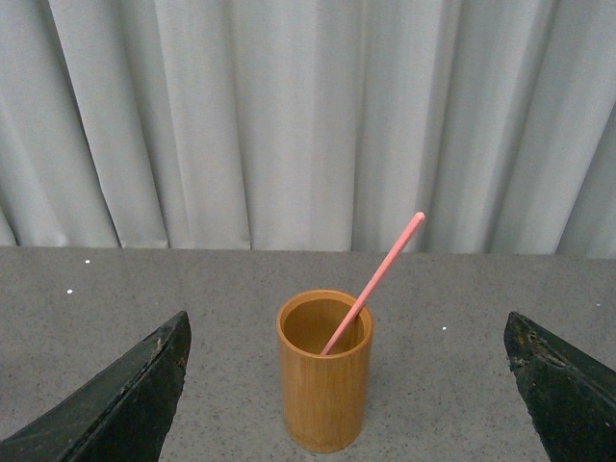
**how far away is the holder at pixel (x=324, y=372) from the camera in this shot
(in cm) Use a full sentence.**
Seen from the camera, the holder at pixel (x=324, y=372) lies at a depth of 29.7 cm.

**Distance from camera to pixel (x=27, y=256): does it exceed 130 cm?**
no

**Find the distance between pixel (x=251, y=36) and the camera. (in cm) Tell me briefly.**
The z-distance from the camera to pixel (x=251, y=36) is 50.8 cm.

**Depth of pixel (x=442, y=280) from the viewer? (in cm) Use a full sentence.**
From the look of it, pixel (x=442, y=280) is 57.6 cm from the camera.

